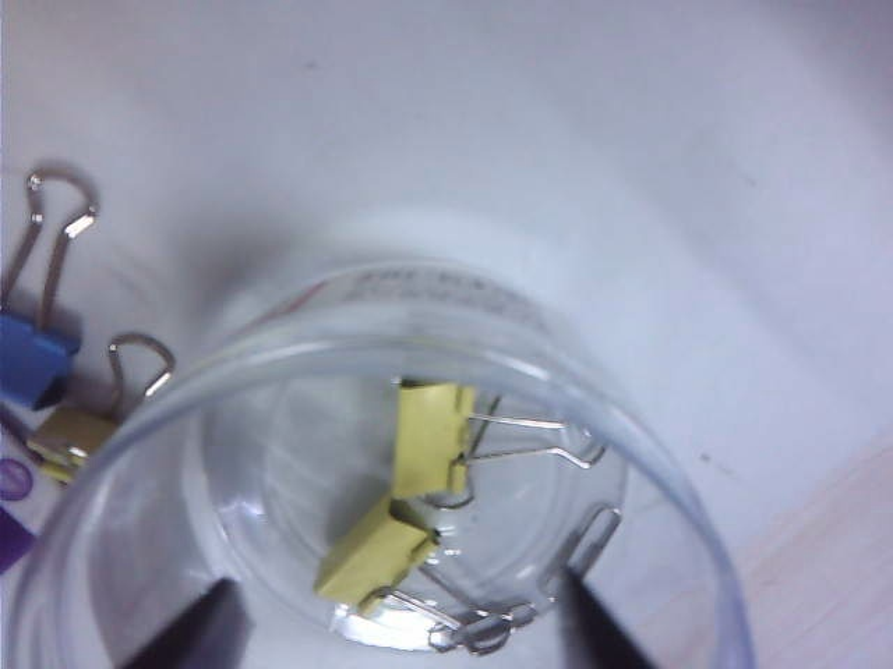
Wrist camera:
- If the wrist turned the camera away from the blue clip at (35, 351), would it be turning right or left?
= right
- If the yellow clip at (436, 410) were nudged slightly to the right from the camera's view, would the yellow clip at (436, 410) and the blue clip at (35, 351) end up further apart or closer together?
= further apart
